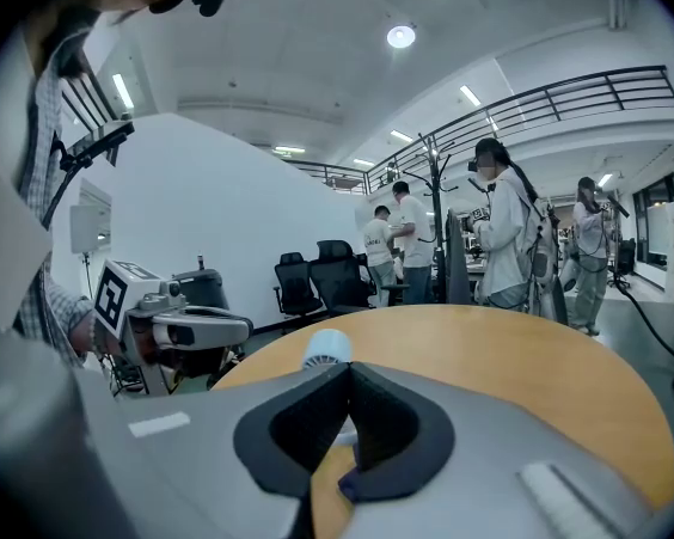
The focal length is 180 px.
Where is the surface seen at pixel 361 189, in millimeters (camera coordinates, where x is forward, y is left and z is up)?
(4752, -651, 2227)

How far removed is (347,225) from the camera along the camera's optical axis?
11.037 feet

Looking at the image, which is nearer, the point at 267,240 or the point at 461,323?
the point at 461,323

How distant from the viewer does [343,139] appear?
4904 mm

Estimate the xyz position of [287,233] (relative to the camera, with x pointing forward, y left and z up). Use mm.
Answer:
(2673, 748, 539)

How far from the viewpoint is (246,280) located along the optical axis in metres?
2.302

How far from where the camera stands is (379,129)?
13.553 ft

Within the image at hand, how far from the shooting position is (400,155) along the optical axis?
4431mm

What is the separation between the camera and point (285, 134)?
4693 mm

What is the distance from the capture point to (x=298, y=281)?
99.88 inches

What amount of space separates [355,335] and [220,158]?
9.360ft

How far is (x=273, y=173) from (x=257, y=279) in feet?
5.223

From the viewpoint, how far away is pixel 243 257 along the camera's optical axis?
229.0 cm

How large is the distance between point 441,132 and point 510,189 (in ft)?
12.135

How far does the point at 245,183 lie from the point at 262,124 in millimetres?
3533

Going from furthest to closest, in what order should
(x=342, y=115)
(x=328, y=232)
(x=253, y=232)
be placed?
(x=342, y=115)
(x=328, y=232)
(x=253, y=232)

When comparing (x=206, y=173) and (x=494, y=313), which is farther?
(x=206, y=173)

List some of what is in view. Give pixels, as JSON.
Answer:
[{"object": "fan", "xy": [326, 345]}]
